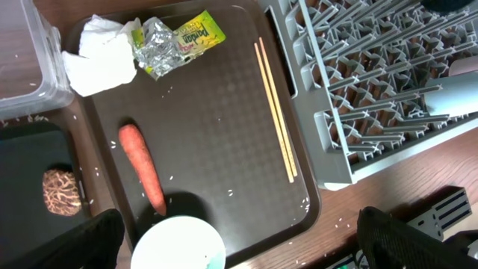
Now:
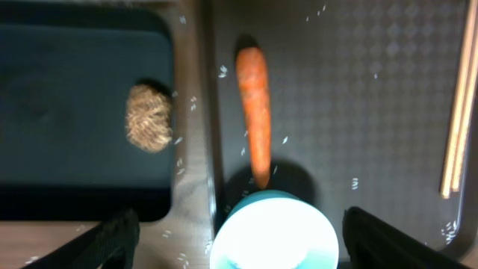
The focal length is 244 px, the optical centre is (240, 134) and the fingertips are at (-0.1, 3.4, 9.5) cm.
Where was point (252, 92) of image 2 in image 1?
[133, 153]
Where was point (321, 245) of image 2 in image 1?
[211, 247]
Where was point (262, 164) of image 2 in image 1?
[157, 199]
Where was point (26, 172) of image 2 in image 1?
out of view
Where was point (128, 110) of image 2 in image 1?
[45, 189]
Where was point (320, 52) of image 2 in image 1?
[178, 114]
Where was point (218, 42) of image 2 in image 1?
[104, 126]
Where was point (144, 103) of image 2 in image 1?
[55, 182]
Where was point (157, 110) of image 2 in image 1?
[66, 185]
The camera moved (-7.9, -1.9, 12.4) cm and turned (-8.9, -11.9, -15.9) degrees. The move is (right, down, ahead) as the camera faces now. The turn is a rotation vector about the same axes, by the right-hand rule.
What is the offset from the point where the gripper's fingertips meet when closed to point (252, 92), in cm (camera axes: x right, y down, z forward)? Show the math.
Match in image 1: (133, 153)
Lens distortion: small
Without the rotation = (133, 153) rotated by (8.9, 11.9, 15.9) degrees = (192, 94)
Disparity in x = 192 - 252 = -60 px
Pixels from centre = 192 - 240 = -48 px
Depth = (focal length * move right - pixels from centre * move ahead) / disparity = (244 * (-7.9) - (-48) * 12.4) / (-60) = (-1927.6 - (-595.2)) / (-60) = -1332.4 / (-60) = 22.2 cm
Right of the camera = (x - centre x) * depth / focal length = (252 - 240) * 22.2 / 244 = 1.1 cm
Down from the camera = (y - centre y) * depth / focal length = (92 - 134) * 22.2 / 244 = -3.8 cm
From the fingertips = (right, down, depth) - fingertips = (1.1, -3.8, 22.2) - (-0.1, 3.4, 9.5) = (1.2, -7.2, 12.7) cm
Is that point where the fingertips would close? no
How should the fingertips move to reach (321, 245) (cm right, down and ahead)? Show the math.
Match in image 1: (211, 247)
Lens distortion: small
Without the rotation = (211, 247) rotated by (8.9, 11.9, 15.9) degrees = (239, 198)
Disparity in x = 239 - 321 = -82 px
Pixels from centre = 239 - 240 = -1 px
Depth = (focal length * move right - pixels from centre * move ahead) / disparity = (244 * (-7.9) - (-1) * 12.4) / (-82) = (-1927.6 - (-12.4)) / (-82) = -1915.2 / (-82) = 23.4 cm
Right of the camera = (x - centre x) * depth / focal length = (321 - 240) * 23.4 / 244 = 7.8 cm
Down from the camera = (y - centre y) * depth / focal length = (245 - 134) * 23.4 / 244 = 10.6 cm
From the fingertips = (right, down, depth) - fingertips = (7.8, 10.6, 23.4) - (-0.1, 3.4, 9.5) = (7.9, 7.2, 13.9) cm
Is that point where the fingertips would close? no
